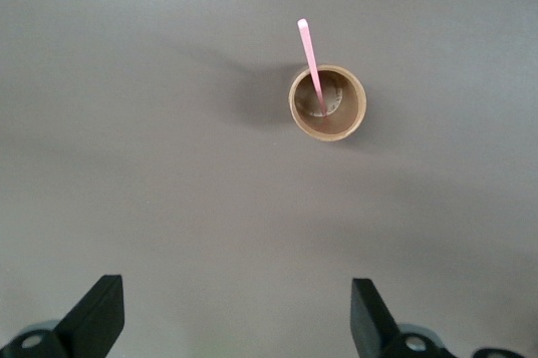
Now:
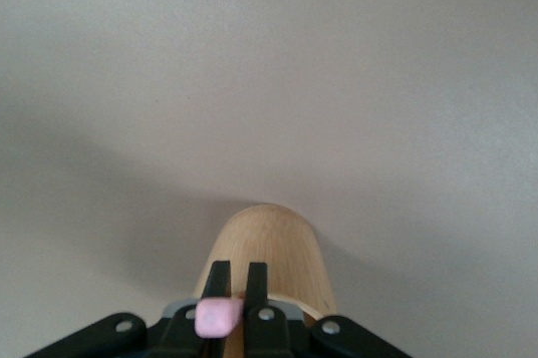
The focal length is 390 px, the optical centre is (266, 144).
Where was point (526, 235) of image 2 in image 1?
[460, 50]
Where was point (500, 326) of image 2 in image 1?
[456, 108]
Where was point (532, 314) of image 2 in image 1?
[473, 97]
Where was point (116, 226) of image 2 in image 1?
[232, 92]
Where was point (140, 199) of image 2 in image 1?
[242, 74]
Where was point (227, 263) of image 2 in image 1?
on the gripper
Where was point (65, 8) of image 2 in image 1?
out of view
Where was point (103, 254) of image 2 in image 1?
[227, 110]
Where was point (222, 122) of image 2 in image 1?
[279, 21]
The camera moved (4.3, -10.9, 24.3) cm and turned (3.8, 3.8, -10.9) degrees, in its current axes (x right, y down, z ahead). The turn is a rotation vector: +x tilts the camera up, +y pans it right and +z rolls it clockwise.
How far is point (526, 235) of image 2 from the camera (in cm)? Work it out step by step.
Match in image 1: (460, 50)
Lens distortion: small
With the camera's turn undone = (460, 50) rotated by (-3.8, -3.8, 10.9) degrees = (438, 113)
Disparity in y = 113 - 235 = -122 px
Pixels from centre = 113 - 144 = -31 px
Depth = (focal length * move down - pixels from centre * move ahead) / disparity = (390 * (-10.9) - (-31) * 24.3) / (-122) = (-4251 - (-753.3)) / (-122) = -3497.7 / (-122) = 28.7 cm
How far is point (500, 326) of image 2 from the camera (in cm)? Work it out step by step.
Match in image 1: (456, 108)
Lens distortion: small
With the camera's turn undone = (456, 108) rotated by (-3.8, -3.8, 10.9) degrees = (426, 168)
Disparity in y = 168 - 326 = -158 px
Pixels from centre = 168 - 144 = 24 px
Depth = (focal length * move down - pixels from centre * move ahead) / disparity = (390 * (-10.9) - 24 * 24.3) / (-158) = (-4251 - 583.2) / (-158) = -4834.2 / (-158) = 30.6 cm
